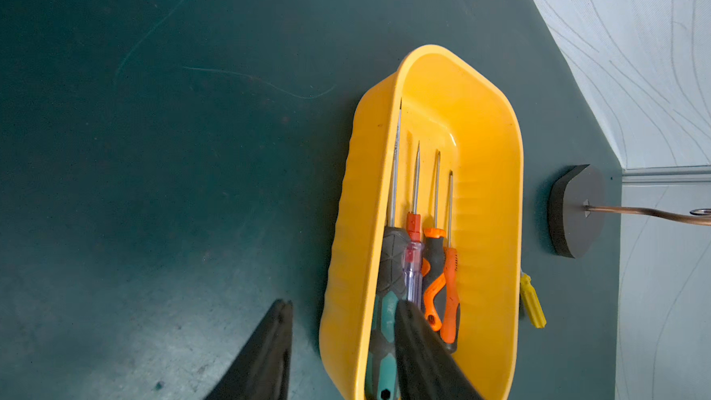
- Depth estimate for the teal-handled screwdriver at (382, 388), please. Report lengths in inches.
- About 6.4 inches from the camera.
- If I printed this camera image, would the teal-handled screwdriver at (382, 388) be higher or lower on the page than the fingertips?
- The teal-handled screwdriver at (382, 388) is lower in the camera image.
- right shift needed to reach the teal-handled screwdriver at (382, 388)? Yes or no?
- yes
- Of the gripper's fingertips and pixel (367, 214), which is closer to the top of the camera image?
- Pixel (367, 214) is nearer the top of the camera image than the gripper's fingertips.
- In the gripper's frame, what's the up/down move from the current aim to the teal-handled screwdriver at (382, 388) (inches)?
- Offset is 3.8 inches down.
